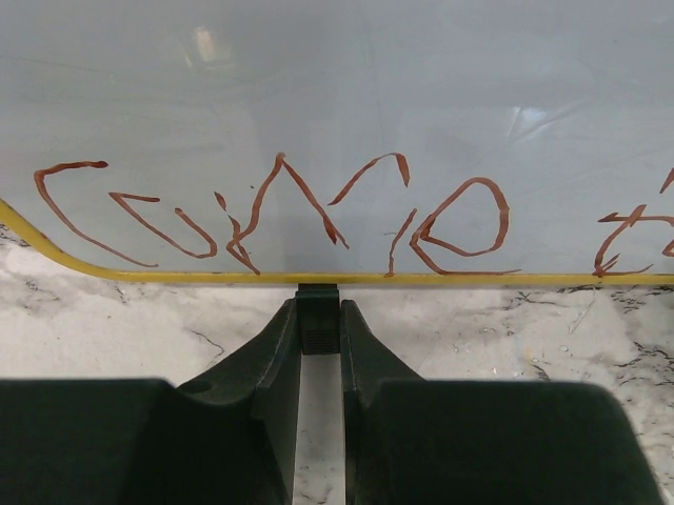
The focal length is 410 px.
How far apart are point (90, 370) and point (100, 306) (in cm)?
2.4

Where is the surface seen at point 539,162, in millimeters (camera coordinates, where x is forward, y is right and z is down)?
(86, 42, -20)

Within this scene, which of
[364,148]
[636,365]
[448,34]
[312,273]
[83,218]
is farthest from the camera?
[636,365]

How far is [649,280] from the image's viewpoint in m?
0.137

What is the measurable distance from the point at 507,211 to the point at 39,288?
0.550 ft

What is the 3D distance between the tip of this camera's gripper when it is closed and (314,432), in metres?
0.047

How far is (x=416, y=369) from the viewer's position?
0.507 ft

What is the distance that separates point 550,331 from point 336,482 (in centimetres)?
9.8

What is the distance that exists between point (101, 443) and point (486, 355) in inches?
5.71

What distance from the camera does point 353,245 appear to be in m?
0.115

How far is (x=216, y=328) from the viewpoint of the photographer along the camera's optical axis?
155mm

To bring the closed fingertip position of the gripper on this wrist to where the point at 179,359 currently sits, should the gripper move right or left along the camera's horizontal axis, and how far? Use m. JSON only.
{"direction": "left", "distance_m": 0.054}

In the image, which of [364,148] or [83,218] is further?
[83,218]

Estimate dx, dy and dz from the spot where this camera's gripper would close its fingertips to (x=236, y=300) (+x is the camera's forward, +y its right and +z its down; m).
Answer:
(0.007, -0.033, -0.003)

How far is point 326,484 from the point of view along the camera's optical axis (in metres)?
0.151

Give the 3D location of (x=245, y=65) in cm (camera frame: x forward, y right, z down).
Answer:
(6.5, -1.5, -3.0)

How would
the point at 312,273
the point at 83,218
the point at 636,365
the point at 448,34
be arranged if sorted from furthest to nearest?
the point at 636,365, the point at 312,273, the point at 83,218, the point at 448,34

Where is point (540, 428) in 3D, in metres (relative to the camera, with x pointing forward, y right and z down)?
(0.032, 0.016, 0.013)

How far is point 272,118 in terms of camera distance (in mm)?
75

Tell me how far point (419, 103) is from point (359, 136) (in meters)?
0.013

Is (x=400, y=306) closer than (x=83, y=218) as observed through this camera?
No

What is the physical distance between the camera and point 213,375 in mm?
82

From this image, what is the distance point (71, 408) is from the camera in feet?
0.108

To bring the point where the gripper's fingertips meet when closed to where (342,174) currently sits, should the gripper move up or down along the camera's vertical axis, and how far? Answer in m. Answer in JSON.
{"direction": "up", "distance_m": 0.037}

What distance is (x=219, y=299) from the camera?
156mm

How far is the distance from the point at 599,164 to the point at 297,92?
0.213 feet

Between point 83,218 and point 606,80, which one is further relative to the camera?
point 83,218
